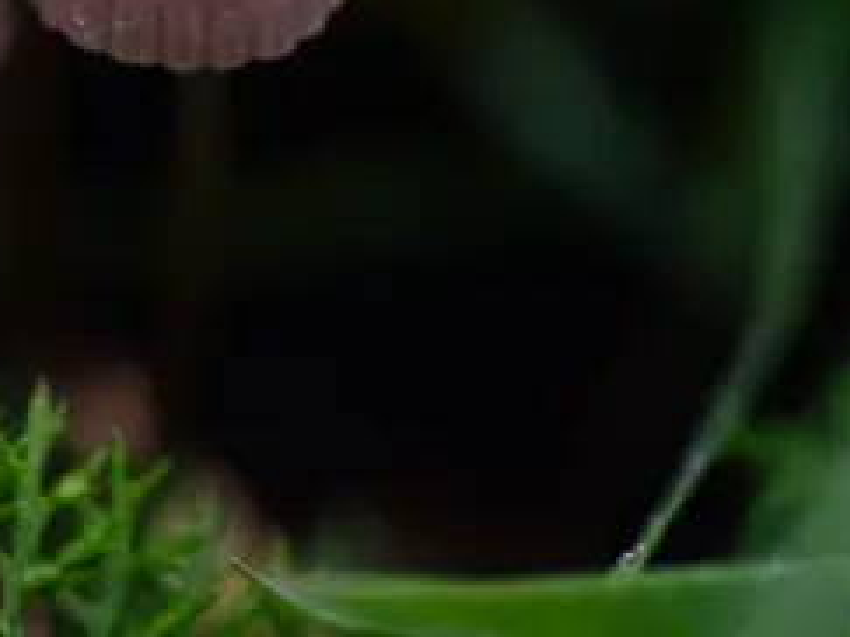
what depth is the mushroom stem at x=194, y=232 at
156 millimetres
For a two-finger grasp, how wide is the mushroom stem at x=194, y=232?
2 millimetres
